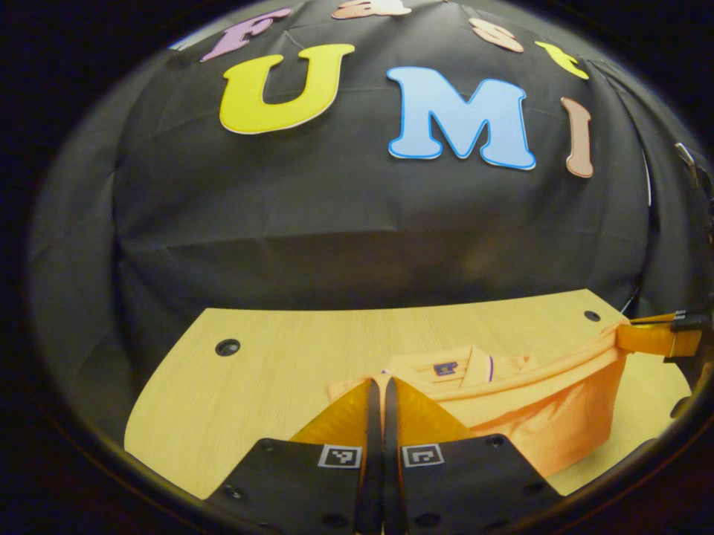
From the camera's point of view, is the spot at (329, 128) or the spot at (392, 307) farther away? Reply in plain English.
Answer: The spot at (392, 307) is further away.
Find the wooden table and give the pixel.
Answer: (262, 386)
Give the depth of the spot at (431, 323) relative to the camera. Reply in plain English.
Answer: Approximately 0.46 m.
